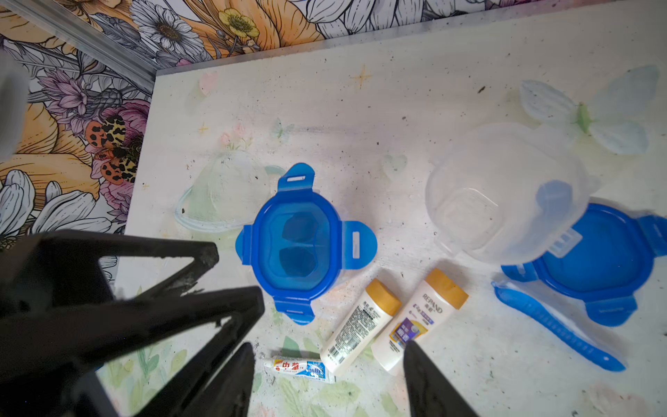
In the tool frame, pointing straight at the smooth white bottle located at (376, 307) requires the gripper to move down.
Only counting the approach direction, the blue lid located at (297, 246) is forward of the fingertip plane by 4.0 inches.
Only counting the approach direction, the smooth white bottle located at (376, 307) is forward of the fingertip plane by 5.6 inches.
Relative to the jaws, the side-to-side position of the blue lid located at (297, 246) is 1.0 inches left.
